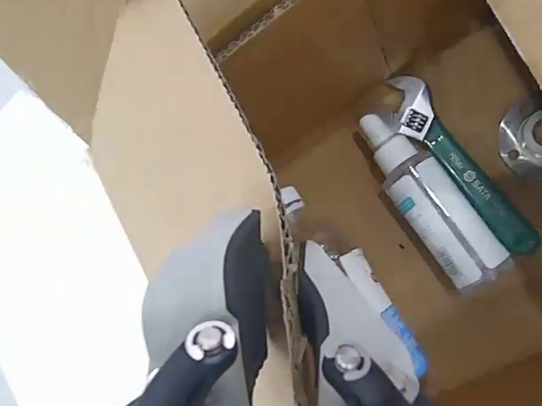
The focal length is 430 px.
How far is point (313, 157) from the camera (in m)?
0.34
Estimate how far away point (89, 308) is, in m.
0.43
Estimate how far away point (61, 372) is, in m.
0.45
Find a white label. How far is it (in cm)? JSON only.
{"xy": [407, 196], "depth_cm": 29.2}
